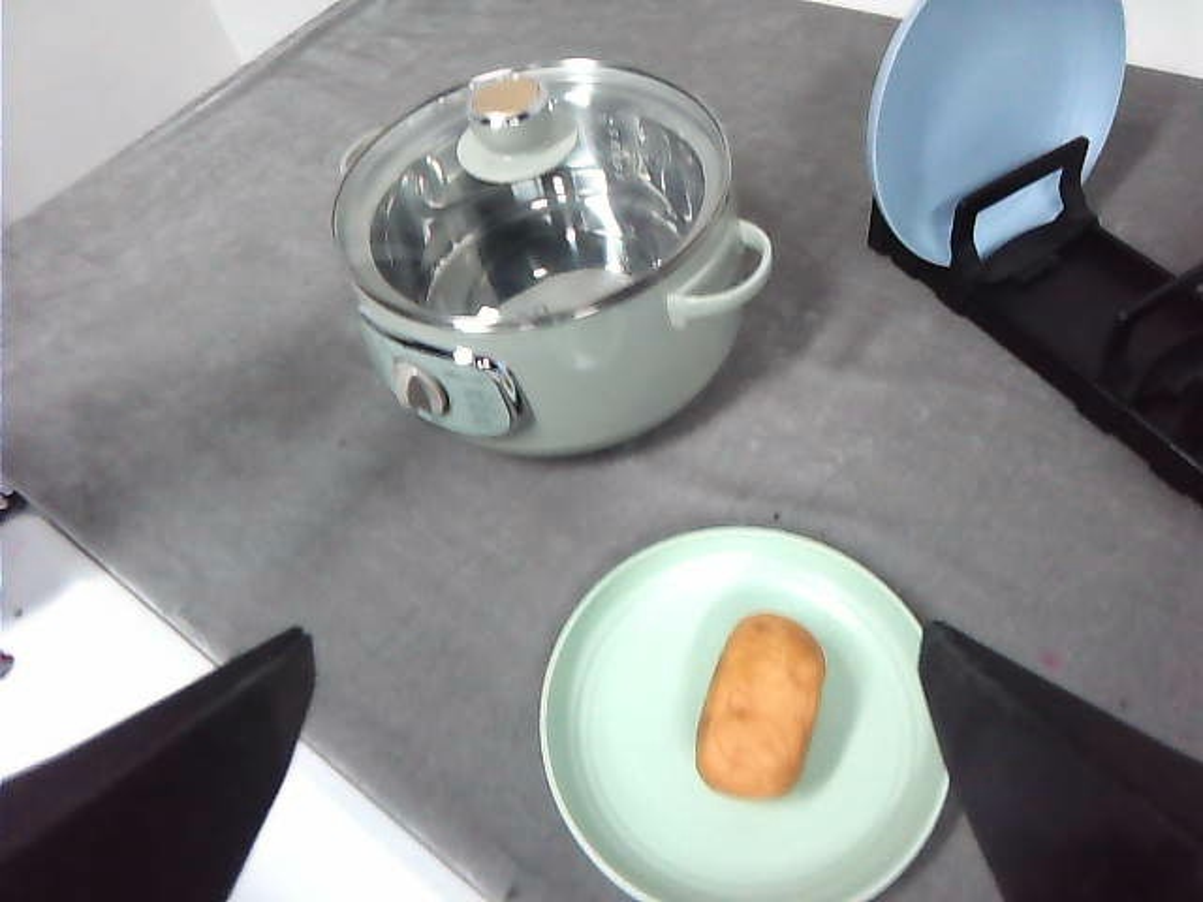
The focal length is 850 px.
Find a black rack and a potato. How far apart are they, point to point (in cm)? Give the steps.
Black rack: at (1072, 299), depth ≈ 56.0 cm
Potato: at (765, 686), depth ≈ 39.1 cm
Offset across the image ≈ 30.9 cm
Depth offset = 56.0 − 39.1 = 16.9 cm
Straight-line distance = √(offset across the image² + depth offset²) = √(30.9² + 16.9²) = 35.2 cm
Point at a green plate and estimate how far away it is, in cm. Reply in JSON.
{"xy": [636, 649], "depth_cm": 46.2}
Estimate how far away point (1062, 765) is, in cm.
8.0
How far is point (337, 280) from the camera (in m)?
0.69
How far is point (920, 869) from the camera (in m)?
0.39
